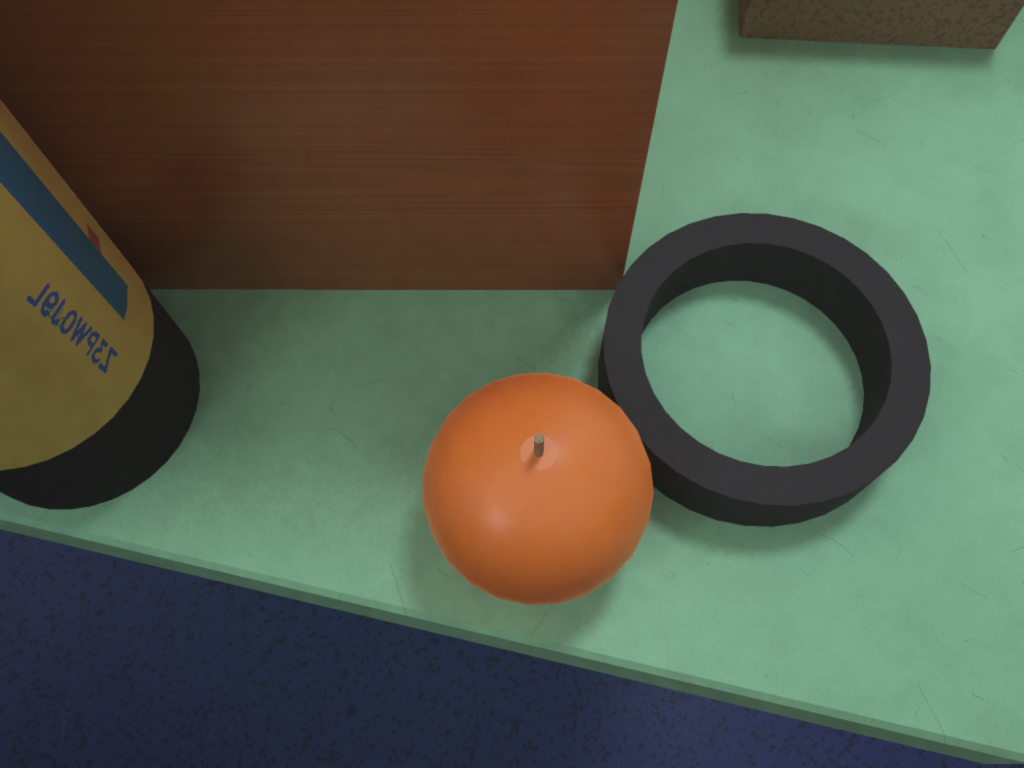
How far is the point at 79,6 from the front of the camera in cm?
19.3

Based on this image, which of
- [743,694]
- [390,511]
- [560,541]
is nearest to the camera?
[560,541]

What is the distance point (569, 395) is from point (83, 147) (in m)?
0.147

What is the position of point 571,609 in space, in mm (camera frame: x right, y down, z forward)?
(18, 67, 262)

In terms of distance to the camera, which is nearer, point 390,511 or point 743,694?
point 743,694

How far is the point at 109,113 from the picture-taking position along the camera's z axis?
22.5 cm

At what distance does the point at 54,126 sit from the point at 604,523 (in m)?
0.176

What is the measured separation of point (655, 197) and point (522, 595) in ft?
0.531

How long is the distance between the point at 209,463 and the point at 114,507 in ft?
0.104

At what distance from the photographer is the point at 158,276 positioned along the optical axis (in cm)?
30.0

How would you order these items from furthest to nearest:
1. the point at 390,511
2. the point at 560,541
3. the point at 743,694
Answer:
the point at 390,511
the point at 743,694
the point at 560,541

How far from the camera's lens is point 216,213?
10.44 inches

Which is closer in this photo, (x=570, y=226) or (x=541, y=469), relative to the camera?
(x=541, y=469)

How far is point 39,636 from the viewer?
114.4cm

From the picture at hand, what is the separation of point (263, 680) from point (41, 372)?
1.004 meters

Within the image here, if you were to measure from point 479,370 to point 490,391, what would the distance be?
5.8 cm

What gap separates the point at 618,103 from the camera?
0.721 ft

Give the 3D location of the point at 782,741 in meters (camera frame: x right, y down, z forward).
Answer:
(0.334, 0.441, 1.081)

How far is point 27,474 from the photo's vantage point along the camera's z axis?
24.5 centimetres

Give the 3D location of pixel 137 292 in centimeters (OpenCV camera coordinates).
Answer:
(-10.6, -2.6, 24.9)

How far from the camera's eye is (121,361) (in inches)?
9.39

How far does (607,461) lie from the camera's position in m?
0.222

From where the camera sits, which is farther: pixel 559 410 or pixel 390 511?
pixel 390 511
